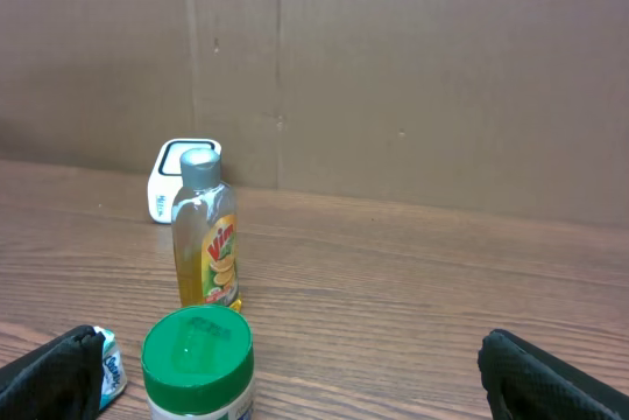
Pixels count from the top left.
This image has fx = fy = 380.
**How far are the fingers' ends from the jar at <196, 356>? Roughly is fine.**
About 140 millimetres.

